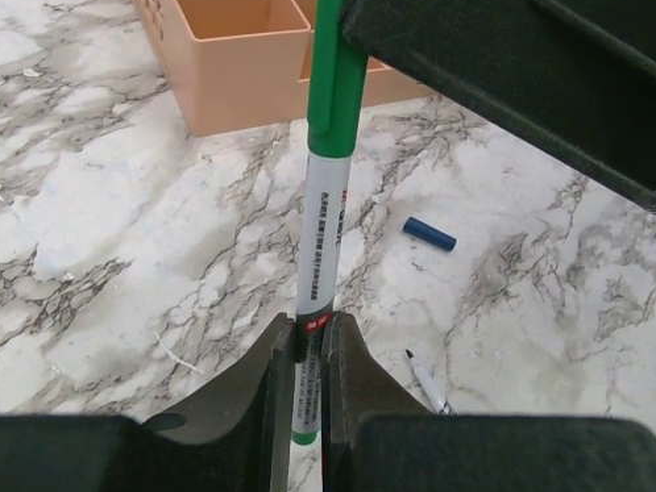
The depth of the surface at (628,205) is 473 mm.
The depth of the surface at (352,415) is 76 mm.
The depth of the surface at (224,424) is 72 mm.
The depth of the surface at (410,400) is 85 mm.
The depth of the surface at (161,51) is 412 mm.
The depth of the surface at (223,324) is 325 mm.
